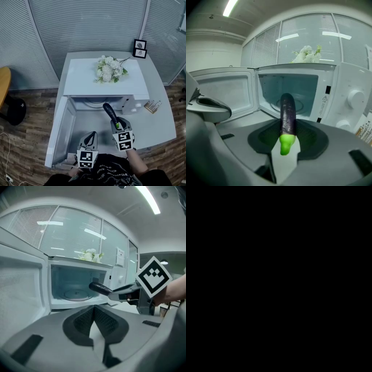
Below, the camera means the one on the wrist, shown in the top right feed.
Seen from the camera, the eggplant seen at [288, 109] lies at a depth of 12.0 cm.
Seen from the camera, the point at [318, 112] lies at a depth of 13.5 cm.
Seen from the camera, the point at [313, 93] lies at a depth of 36.0 cm.
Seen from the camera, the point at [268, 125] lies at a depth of 7.9 cm.
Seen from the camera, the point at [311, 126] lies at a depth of 6.4 cm.
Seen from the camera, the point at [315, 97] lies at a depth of 13.8 cm.
